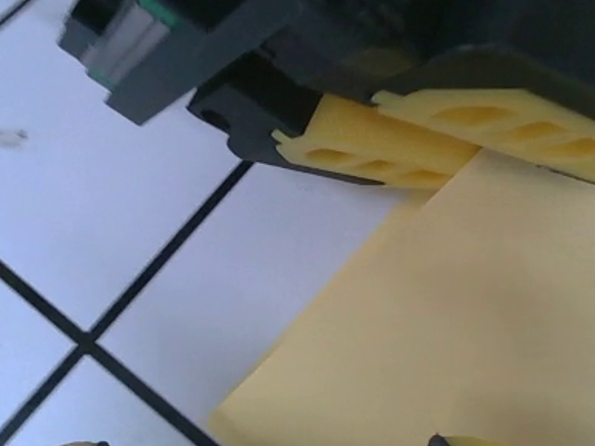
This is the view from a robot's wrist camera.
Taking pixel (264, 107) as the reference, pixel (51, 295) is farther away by 5.6cm.
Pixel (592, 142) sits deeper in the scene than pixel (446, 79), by 2.1cm.
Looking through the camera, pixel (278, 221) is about 17.1cm away.
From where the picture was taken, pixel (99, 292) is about 16.0cm away.
